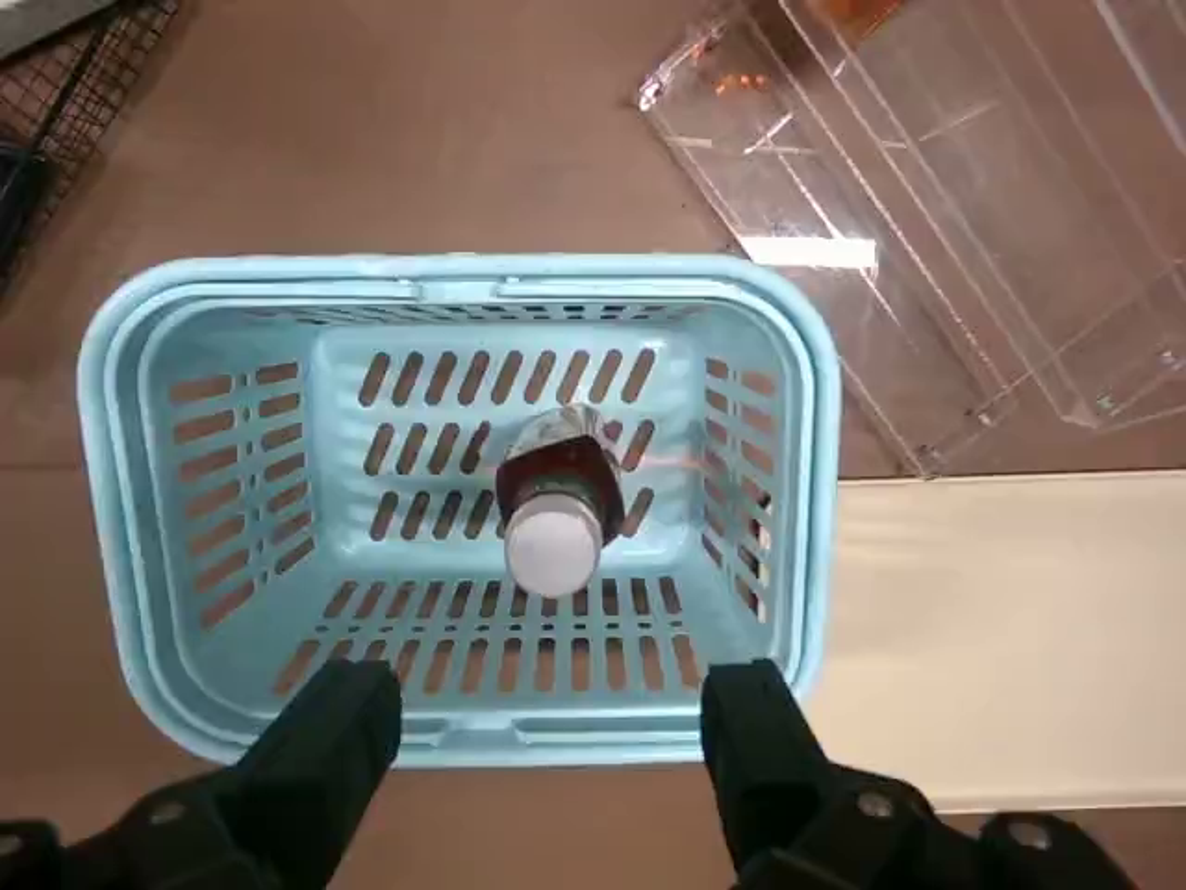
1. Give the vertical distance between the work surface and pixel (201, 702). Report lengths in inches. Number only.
6.7
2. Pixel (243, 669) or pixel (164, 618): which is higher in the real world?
pixel (164, 618)
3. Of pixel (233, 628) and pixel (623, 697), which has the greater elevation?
pixel (623, 697)
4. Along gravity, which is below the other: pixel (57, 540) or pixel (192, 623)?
pixel (57, 540)
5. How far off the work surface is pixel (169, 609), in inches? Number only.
6.6
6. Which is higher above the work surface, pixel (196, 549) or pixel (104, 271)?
pixel (196, 549)
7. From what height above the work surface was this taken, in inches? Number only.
18.9
